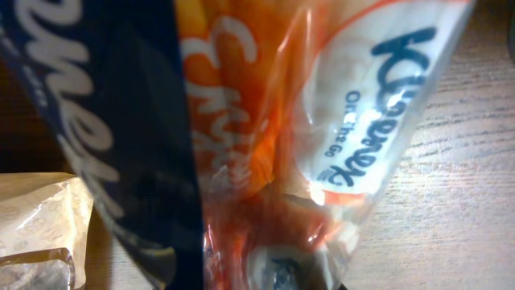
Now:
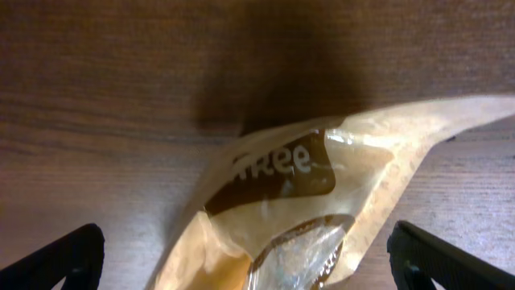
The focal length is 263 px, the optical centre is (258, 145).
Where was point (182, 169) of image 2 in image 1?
out of view
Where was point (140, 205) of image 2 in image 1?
out of view
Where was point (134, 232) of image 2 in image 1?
out of view
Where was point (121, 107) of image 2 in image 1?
out of view
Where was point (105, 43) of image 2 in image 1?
out of view
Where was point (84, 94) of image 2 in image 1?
out of view
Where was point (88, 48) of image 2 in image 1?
out of view
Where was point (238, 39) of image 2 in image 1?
out of view
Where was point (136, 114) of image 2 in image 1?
out of view
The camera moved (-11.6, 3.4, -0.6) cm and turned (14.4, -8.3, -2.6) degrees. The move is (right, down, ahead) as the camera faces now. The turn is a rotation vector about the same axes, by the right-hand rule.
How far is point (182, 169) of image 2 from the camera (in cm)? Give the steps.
Same point in image 1: out of view, so can't triangulate
Depth by eye: about 14.2 cm
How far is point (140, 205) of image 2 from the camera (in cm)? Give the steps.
Same point in image 1: out of view, so can't triangulate
Depth by eye: about 15.1 cm
